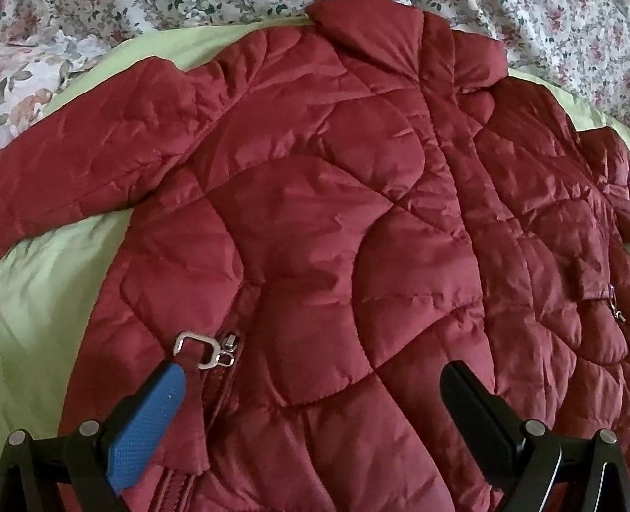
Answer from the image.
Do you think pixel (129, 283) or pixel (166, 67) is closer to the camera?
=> Pixel (129, 283) is closer to the camera.
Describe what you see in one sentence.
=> A dark red quilted jacket is spread out on light green fabric, with floral-patterned fabric behind it and two gripper fingers at the bottom of the view.
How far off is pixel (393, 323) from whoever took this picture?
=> It's 15.0 cm away.
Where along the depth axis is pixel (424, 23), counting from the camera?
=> Maybe 27.1 cm.
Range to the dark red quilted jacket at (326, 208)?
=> Its depth is about 17.9 cm.
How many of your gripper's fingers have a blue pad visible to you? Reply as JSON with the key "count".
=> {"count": 1}
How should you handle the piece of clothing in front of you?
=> Pinch a fold of the soft fabric gently and lift slowly, taking care not to snag the zippers.
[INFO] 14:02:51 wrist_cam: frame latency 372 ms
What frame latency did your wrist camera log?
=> The logged frame latency was 372 ms.
